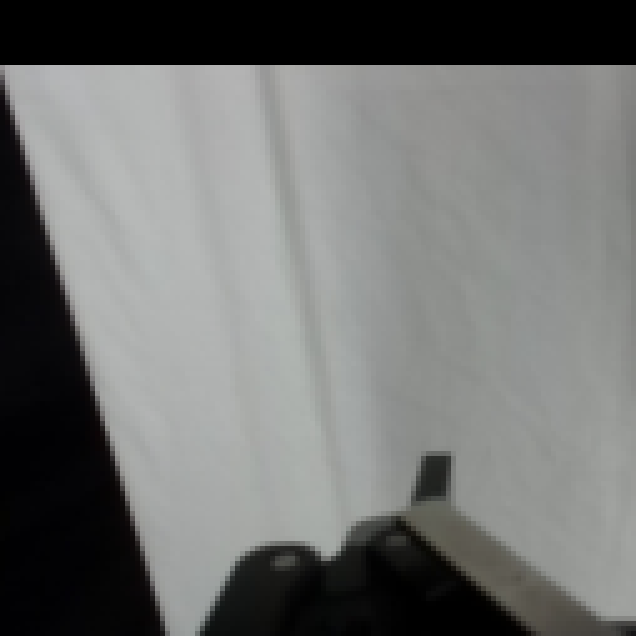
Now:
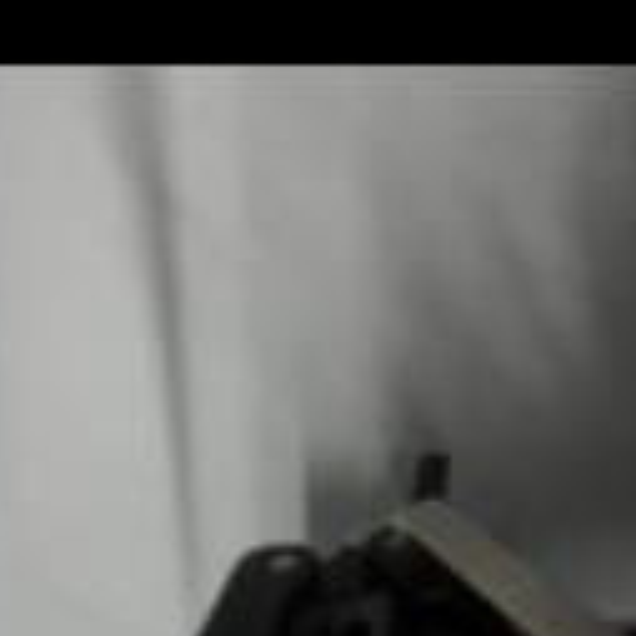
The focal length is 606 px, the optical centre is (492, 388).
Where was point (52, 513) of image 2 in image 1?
[406, 354]
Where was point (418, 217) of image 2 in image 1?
[564, 206]
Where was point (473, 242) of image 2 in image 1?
[588, 215]
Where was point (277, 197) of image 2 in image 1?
[502, 204]
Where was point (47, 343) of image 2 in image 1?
[402, 277]
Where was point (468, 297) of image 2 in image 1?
[587, 239]
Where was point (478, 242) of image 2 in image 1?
[590, 215]
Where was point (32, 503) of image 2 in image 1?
[397, 350]
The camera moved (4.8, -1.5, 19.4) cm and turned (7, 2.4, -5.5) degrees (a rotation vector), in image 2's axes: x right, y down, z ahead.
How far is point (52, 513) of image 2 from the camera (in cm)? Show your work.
In image 1: (406, 354)
Lens distortion: small
With the camera's turn undone = (406, 354) rotated by (-7, -2.4, 5.5) degrees = (380, 419)
Disparity in x = 380 − 52 = 328 px
Pixels from centre = 380 − 492 = -112 px
Depth = (focal length × move right − pixels from centre × move ahead) / disparity = (606 × 4.8 − (-112) × 19.4) / 328 = (2908.8 − (-2172.8)) / 328 = 5081.6 / 328 = 15.5 cm
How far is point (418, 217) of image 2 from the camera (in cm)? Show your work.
In image 1: (564, 206)
Lens distortion: small
With the camera's turn undone = (564, 206) rotated by (-7, -2.4, 5.5) degrees = (550, 291)
Disparity in x = 550 − 418 = 132 px
Pixels from centre = 550 − 492 = 58 px
Depth = (focal length × move right − pixels from centre × move ahead) / disparity = (606 × 4.8 − 58 × 19.4) / 132 = (2908.8 − 1125.2) / 132 = 1783.6 / 132 = 13.5 cm
